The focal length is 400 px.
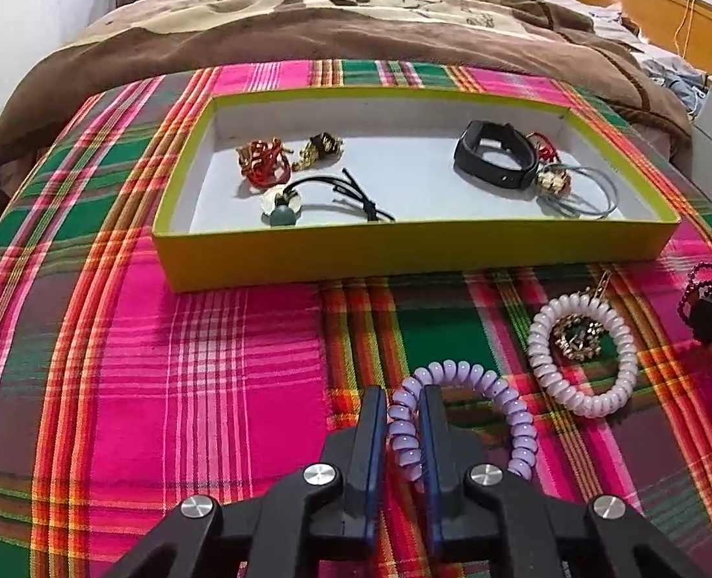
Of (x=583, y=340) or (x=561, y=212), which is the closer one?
(x=583, y=340)

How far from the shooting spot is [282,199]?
198mm

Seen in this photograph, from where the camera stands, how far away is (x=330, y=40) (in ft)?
2.12

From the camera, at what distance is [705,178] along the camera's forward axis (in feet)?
2.39

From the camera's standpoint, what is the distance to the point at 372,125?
0.884 ft

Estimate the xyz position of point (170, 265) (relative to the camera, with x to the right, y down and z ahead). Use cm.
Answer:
(-7.9, -1.0, 15.7)

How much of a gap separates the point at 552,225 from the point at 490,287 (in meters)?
0.04

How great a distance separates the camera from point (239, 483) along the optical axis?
120 mm

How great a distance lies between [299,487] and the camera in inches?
2.85

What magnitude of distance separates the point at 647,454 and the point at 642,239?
123mm

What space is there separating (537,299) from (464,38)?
79.0cm

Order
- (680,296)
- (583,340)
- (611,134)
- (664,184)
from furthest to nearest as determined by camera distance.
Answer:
1. (611,134)
2. (664,184)
3. (680,296)
4. (583,340)

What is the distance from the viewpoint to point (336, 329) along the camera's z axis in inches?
6.38

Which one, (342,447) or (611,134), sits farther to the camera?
(611,134)

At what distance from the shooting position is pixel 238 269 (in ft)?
0.54

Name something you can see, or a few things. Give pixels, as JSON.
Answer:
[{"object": "purple coil bracelet", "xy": [462, 414]}]

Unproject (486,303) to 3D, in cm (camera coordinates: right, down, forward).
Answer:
(5.9, 0.7, 17.4)

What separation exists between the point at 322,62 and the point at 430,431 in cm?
40.1
